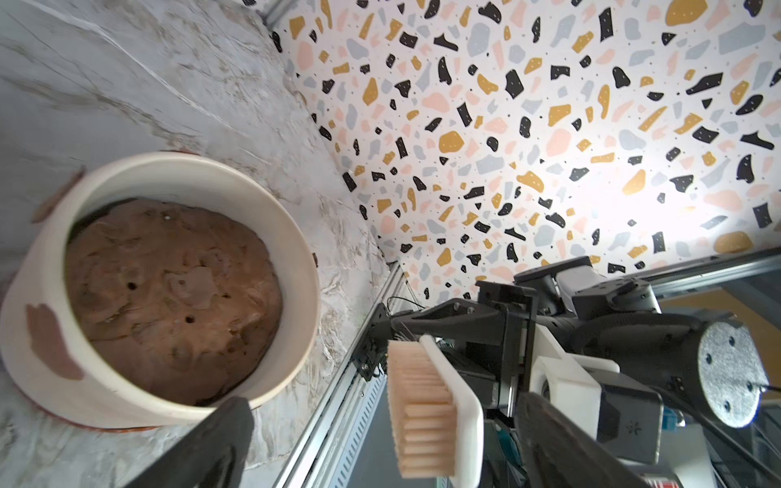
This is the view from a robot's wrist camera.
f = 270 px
fingertip-to-white brush near [422, 406] distance:
0.6 inches
